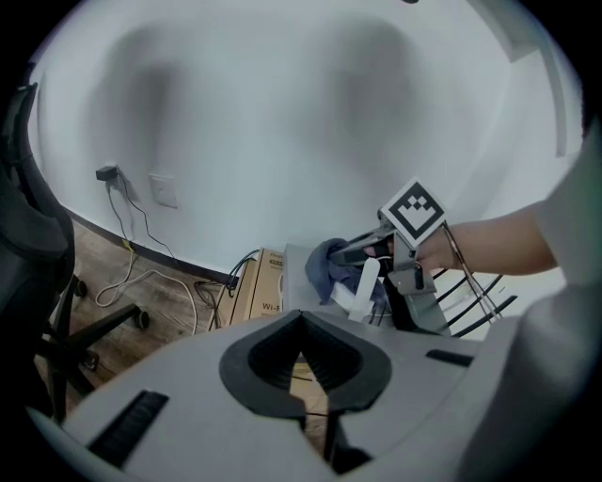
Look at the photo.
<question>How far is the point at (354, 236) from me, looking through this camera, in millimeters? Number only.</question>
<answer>417</answer>
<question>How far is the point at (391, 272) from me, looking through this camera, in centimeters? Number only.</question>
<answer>18.9</answer>
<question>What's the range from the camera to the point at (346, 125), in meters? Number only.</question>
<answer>0.239</answer>
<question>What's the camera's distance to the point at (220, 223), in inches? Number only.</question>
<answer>14.9</answer>
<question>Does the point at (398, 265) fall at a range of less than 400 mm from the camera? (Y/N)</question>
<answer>Y</answer>
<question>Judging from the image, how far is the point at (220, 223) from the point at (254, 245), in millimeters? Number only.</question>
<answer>120</answer>
